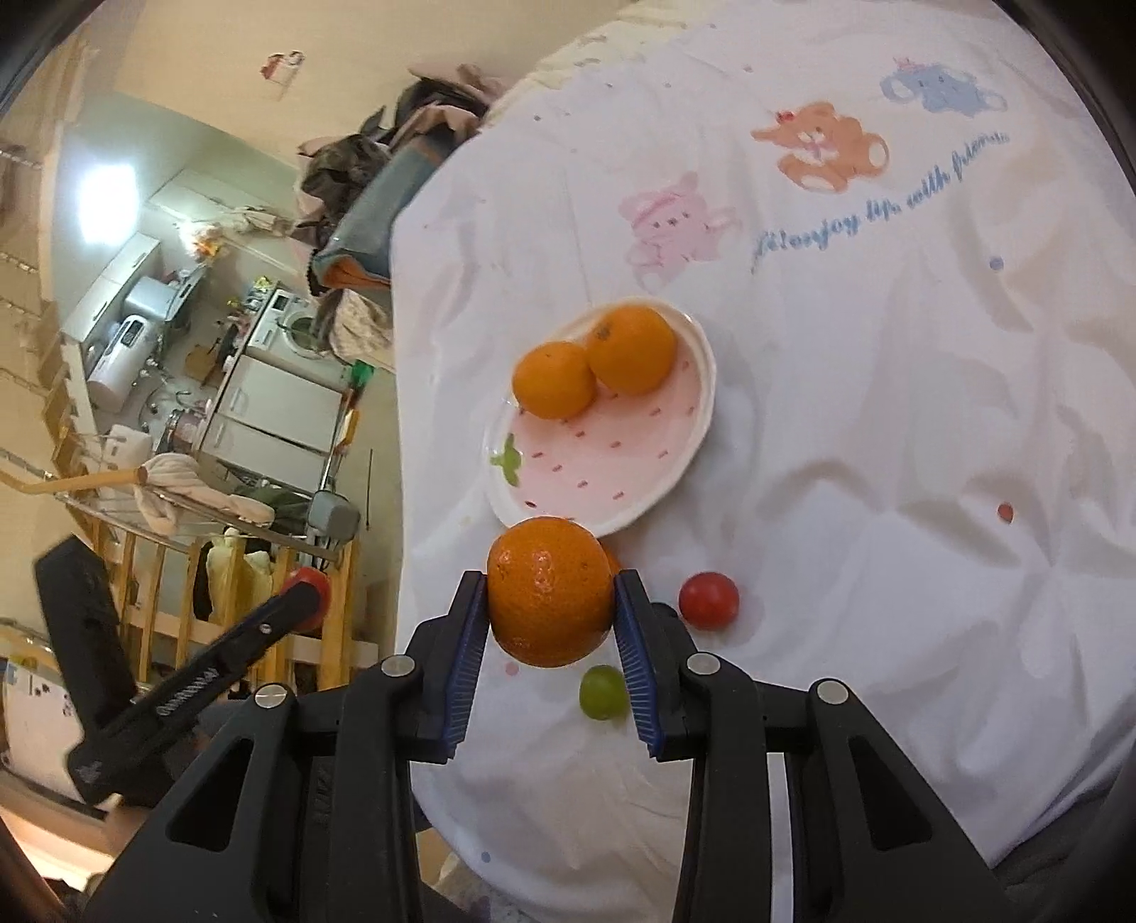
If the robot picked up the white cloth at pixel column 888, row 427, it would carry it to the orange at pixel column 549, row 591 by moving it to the left in the frame.
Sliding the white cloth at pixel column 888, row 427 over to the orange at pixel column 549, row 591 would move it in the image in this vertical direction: down.
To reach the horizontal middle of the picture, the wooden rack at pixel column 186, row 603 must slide right.
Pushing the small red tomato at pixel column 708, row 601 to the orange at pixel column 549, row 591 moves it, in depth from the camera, closer
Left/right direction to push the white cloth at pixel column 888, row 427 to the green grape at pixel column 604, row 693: left.
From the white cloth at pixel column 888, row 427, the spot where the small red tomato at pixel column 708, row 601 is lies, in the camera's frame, 0.090 metres left, 0.086 metres down and 0.030 metres forward.
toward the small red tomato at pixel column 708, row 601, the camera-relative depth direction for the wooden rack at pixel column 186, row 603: closer
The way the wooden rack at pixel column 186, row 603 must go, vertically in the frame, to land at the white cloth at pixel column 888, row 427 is up.
